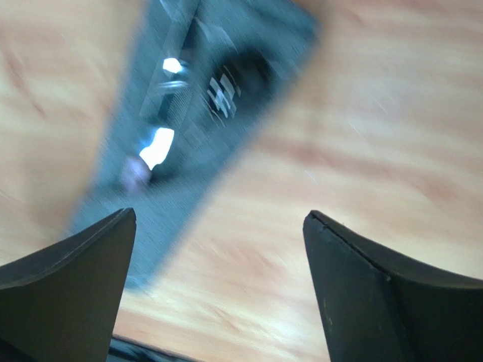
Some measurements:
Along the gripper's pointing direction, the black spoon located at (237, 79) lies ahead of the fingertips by 8.6 cm.
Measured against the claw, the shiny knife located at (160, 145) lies left.
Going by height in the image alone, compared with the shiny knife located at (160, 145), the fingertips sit lower.
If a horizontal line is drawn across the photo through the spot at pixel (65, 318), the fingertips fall above it.
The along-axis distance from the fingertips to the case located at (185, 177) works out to 6.5 cm.
